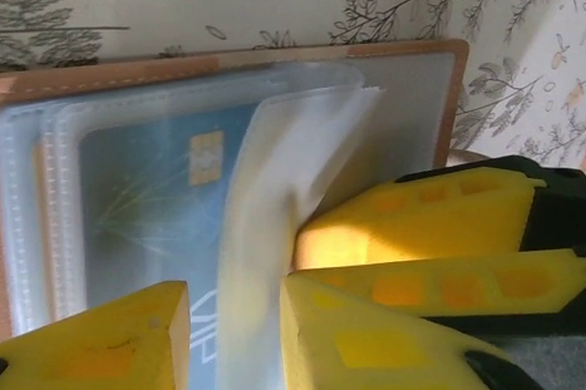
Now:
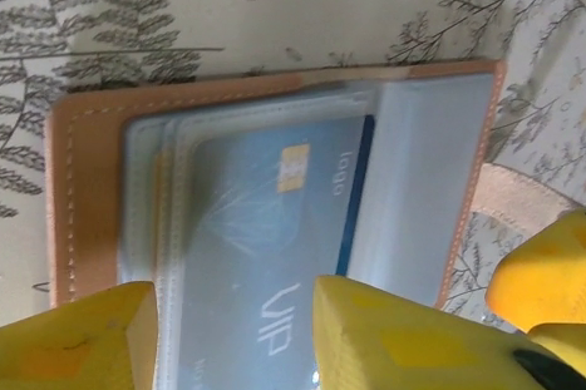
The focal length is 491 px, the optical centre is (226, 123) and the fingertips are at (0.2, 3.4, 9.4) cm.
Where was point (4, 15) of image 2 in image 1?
out of view
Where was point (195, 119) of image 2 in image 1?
[78, 106]
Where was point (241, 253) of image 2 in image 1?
[153, 255]
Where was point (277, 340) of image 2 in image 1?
[209, 346]
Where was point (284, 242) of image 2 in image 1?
[205, 240]
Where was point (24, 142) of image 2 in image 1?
out of view
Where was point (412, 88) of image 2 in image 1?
[355, 69]
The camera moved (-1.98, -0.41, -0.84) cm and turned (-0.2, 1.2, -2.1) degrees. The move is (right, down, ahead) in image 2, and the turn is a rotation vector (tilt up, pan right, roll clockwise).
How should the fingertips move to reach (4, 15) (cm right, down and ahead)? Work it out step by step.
Same point in image 1: out of view, so can't triangulate
Depth ≈ 7.7 cm
Right of the camera = (x - centre x) * depth / focal length = (4 - 226) * 7.7 / 491 = -3.5 cm
Down from the camera = (y - centre y) * depth / focal length = (15 - 123) * 7.7 / 491 = -1.7 cm
Offset = (right, down, depth) - fingertips = (-3.5, -1.7, 7.7) - (0.2, 3.4, 9.4) = (-3.7, -5.1, -1.7) cm
Would closing now pinch that exact spot? no
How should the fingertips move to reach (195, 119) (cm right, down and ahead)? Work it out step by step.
Same point in image 1: (78, 106)
Lens distortion: small
Corrected for the turn = (78, 106) rotated by (0.2, -1.2, 2.1) degrees = (67, 99)
Disparity in x = 67 - 195 = -128 px
Pixels from centre = 67 - 226 = -159 px
Depth = (focal length * move right - pixels from centre * move ahead) / disparity = (491 * (-1.98) - (-159) * (-0.84)) / (-128) = (-972.18 - 133.56) / (-128) = -1105.74 / (-128) = 8.6 cm
Right of the camera = (x - centre x) * depth / focal length = (195 - 226) * 8.6 / 491 = -0.5 cm
Down from the camera = (y - centre y) * depth / focal length = (119 - 123) * 8.6 / 491 = -0.1 cm
Offset = (right, down, depth) - fingertips = (-0.5, -0.1, 8.6) - (0.2, 3.4, 9.4) = (-0.7, -3.5, -0.8) cm
Would closing now pinch that exact spot? no
